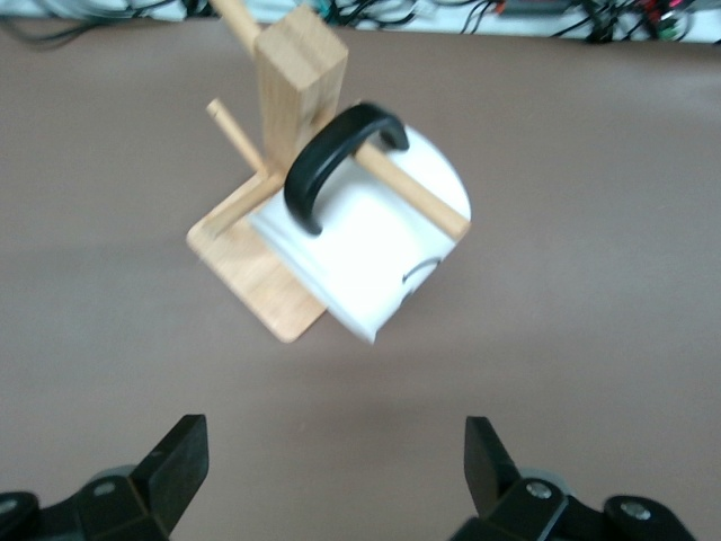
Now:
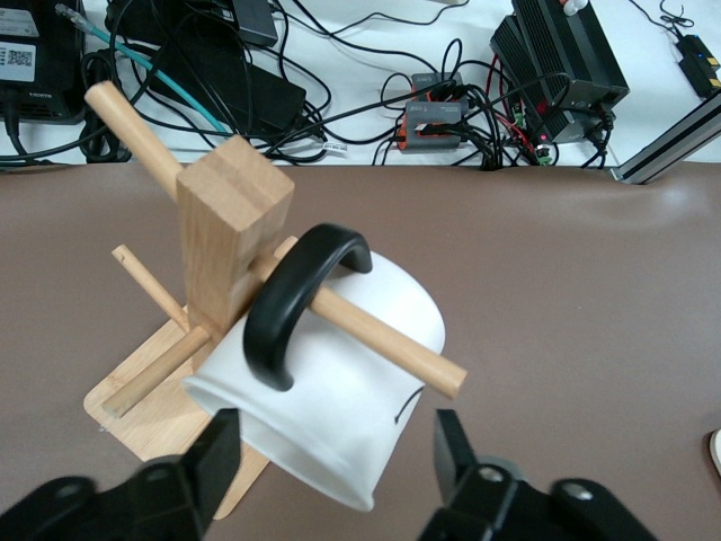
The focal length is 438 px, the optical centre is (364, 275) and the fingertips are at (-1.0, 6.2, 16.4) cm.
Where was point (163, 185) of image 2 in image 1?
[244, 46]
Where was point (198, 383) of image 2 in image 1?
[258, 222]
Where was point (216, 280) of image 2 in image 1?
[286, 133]
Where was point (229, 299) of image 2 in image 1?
[295, 150]
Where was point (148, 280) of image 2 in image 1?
[235, 131]
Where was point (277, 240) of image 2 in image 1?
[335, 102]
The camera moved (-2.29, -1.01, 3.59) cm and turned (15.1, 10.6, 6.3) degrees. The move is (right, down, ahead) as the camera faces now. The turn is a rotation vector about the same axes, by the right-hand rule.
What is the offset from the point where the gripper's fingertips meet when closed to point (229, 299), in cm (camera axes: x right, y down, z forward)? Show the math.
In image 1: (295, 150)
Lens distortion: small
Without the rotation = (295, 150) rotated by (-15.1, -10.6, -6.3) degrees = (205, 278)
Disparity in x = 205 - 229 = -24 px
Pixels from centre = 205 - 364 = -159 px
Depth = (focal length * move right - pixels from centre * move ahead) / disparity = (438 * (-2.29) - (-159) * 3.59) / (-24) = (-1003.02 - (-570.81)) / (-24) = -432.21 / (-24) = 18.0 cm
Right of the camera = (x - centre x) * depth / focal length = (229 - 364) * 18.0 / 438 = -5.5 cm
Down from the camera = (y - centre y) * depth / focal length = (299 - 275) * 18.0 / 438 = 1.0 cm
From the fingertips = (right, down, depth) - fingertips = (-5.5, 1.0, 18.0) - (-1.0, 6.2, 16.4) = (-4.5, -5.2, 1.6) cm
Would the fingertips close on that exact spot? no
